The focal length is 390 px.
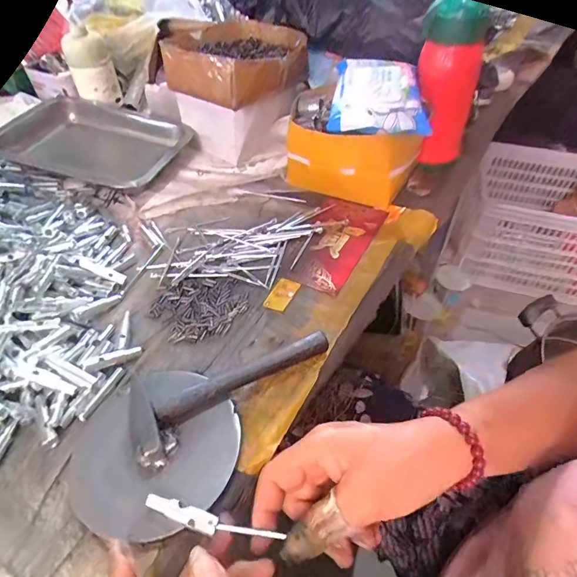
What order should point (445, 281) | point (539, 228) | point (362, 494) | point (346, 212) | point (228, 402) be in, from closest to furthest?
point (362, 494) → point (228, 402) → point (346, 212) → point (445, 281) → point (539, 228)

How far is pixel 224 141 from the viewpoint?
2.003ft

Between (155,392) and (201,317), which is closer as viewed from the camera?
(155,392)

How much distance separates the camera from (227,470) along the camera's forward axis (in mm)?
290

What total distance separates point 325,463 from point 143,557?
135 millimetres

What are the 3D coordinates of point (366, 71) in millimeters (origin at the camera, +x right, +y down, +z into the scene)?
(93, -256, 462)

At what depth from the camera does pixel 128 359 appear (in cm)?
36.1

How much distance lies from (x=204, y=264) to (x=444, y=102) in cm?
43.6

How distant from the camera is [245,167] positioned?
1.952ft

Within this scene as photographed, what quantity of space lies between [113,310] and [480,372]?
0.71 m

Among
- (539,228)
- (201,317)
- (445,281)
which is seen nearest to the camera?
(201,317)

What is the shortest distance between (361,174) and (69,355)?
0.39 meters

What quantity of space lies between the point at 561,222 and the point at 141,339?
1.20 meters

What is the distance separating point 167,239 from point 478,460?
40.5cm

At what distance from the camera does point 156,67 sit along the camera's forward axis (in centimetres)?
63.8

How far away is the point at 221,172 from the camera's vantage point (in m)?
0.60

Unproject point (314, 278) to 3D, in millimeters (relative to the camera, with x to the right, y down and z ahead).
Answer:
(28, -11, 433)

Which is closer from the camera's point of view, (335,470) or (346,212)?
(335,470)

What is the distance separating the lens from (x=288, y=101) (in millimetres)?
598

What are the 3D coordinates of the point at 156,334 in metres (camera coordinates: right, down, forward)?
(-0.131, 0.046, 0.388)

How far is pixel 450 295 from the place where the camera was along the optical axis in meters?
1.09

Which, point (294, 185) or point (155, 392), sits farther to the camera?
point (294, 185)

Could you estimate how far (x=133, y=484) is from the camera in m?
0.28
